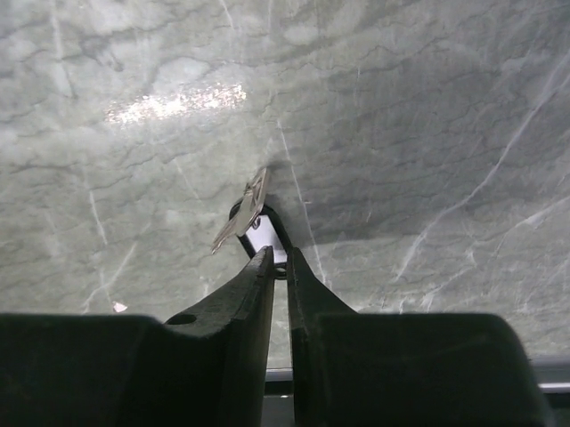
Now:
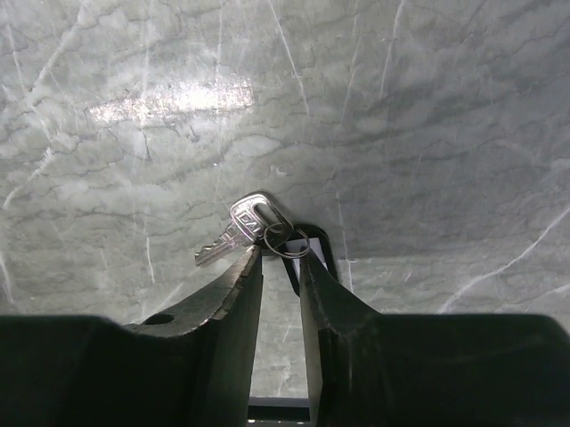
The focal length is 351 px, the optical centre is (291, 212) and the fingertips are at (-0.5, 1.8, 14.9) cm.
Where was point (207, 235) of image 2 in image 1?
[151, 183]
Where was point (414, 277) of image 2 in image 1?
[375, 216]
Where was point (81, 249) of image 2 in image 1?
[25, 211]
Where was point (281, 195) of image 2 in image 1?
[220, 128]
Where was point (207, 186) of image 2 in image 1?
[141, 124]
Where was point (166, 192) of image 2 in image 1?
[100, 135]
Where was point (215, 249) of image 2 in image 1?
[163, 199]
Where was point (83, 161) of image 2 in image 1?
[6, 105]
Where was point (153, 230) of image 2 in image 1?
[95, 182]
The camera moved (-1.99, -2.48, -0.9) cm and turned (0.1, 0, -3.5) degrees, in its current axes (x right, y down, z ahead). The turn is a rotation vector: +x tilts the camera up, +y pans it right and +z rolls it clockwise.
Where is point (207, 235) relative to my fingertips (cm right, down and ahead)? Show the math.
Match in image 1: (151, 183)
Lens distortion: small
Without the rotation = (151, 183) rotated by (-0.1, 0, 3.5) degrees = (153, 175)
Parallax in y = 175 - 235 = -60 px
Pixels from centre = 175 - 212 = -37 px
Depth = (focal length * move down - pixels from centre * move ahead) / parallax = (351 * (-2.48) - (-37) * (-0.9)) / (-60) = (-870.48 - 33.3) / (-60) = -903.78 / (-60) = 15.1 cm
Right of the camera = (x - centre x) * depth / focal length = (207 - 291) * 15.1 / 351 = -3.6 cm
Down from the camera = (y - centre y) * depth / focal length = (235 - 212) * 15.1 / 351 = 1.0 cm
From the fingertips = (right, down, depth) - fingertips = (-3.6, 1.0, 15.1) - (-0.5, 1.8, 14.9) = (-3.1, -0.8, 0.2) cm
Between the fingers? maybe
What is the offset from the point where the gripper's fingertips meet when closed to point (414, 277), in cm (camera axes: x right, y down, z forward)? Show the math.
Match in image 1: (375, 216)
Lens distortion: small
Without the rotation = (375, 216) rotated by (-0.1, 0, 3.5) degrees = (375, 222)
Parallax in y = 222 - 277 = -55 px
Pixels from centre = 222 - 212 = 10 px
Depth = (focal length * move down - pixels from centre * move ahead) / parallax = (351 * (-2.48) - 10 * (-0.9)) / (-55) = (-870.48 - (-9)) / (-55) = -861.48 / (-55) = 15.7 cm
Right of the camera = (x - centre x) * depth / focal length = (414 - 291) * 15.7 / 351 = 5.5 cm
Down from the camera = (y - centre y) * depth / focal length = (277 - 212) * 15.7 / 351 = 2.9 cm
From the fingertips = (right, down, depth) - fingertips = (5.5, 2.9, 15.7) - (-0.5, 1.8, 14.9) = (6.0, 1.1, 0.8) cm
Between the fingers? no
